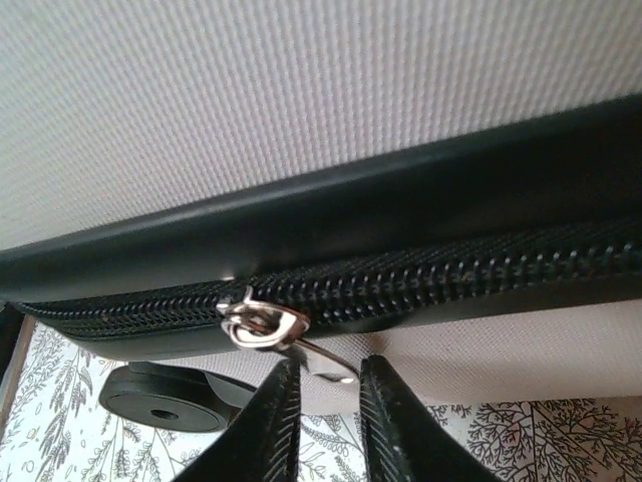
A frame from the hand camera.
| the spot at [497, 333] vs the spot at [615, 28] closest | spot at [615, 28] |
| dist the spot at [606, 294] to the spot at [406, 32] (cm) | 5.1 |
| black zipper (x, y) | [450, 276] |
